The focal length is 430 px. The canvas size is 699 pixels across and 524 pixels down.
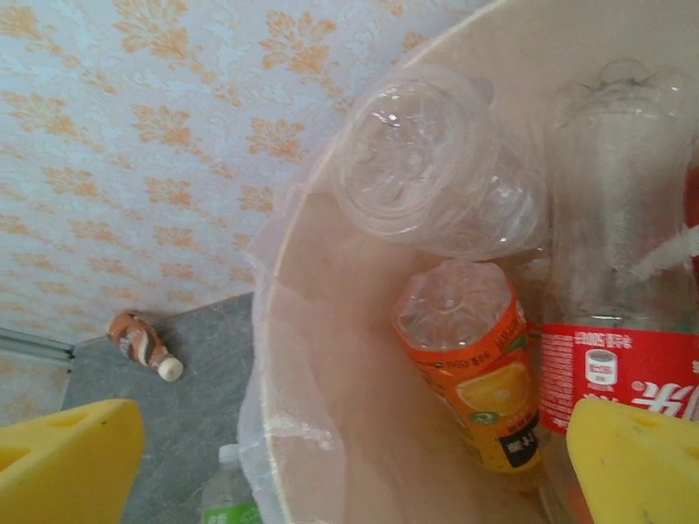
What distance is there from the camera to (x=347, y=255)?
22.4 cm

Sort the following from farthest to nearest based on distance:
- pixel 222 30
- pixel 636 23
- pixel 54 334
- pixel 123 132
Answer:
pixel 54 334, pixel 123 132, pixel 222 30, pixel 636 23

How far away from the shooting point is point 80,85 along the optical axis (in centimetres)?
32.1

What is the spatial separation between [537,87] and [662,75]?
55 millimetres

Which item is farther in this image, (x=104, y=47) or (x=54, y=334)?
(x=54, y=334)

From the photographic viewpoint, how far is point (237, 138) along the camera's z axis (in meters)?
0.37

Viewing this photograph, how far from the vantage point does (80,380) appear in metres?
0.81

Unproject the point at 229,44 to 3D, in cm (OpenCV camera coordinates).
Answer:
(-8.5, -14.7, 29.1)

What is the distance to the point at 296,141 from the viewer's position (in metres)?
0.38

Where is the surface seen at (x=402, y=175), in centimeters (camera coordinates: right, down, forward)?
(2.6, -4.5, 23.1)

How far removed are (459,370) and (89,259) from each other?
0.55 metres

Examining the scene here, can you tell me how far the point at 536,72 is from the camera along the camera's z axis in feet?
0.70

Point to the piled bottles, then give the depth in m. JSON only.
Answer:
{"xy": [470, 360], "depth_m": 0.187}

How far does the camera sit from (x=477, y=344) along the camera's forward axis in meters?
0.18

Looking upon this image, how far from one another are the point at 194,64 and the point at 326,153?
0.557 ft

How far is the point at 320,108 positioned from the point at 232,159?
105 millimetres

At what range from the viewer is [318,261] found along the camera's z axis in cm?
20.5
